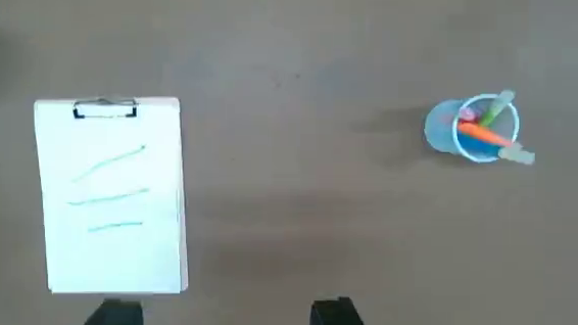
Measured side to side, is the white paper larger than 14 inches? Answer in JSON.
Answer:
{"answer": false}
Find which of the green marker and the small clip lies farther from the camera. Answer in JSON.
Answer:
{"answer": "small clip"}
Compute the norm of the vector from the small clip near x=105, y=108 to the white paper near x=113, y=239. [inches] Answer in JSON.
Answer:
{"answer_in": 8.1}
